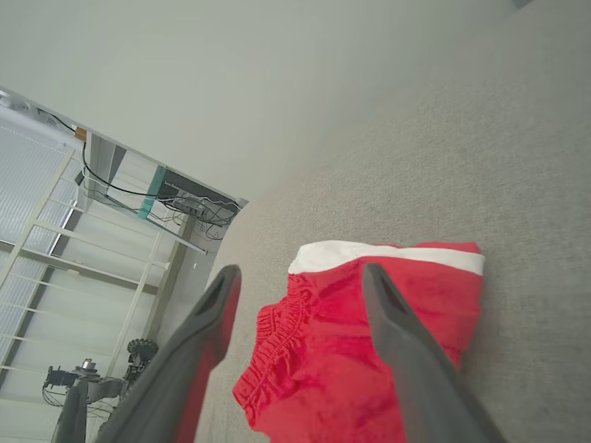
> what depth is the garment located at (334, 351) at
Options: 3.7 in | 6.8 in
6.8 in
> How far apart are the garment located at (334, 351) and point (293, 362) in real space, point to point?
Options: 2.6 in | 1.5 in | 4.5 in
1.5 in
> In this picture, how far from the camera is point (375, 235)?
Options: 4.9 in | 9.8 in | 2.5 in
9.8 in
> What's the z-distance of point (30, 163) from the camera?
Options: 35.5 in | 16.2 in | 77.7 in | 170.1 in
77.7 in
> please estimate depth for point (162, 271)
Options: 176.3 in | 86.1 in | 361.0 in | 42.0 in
86.1 in
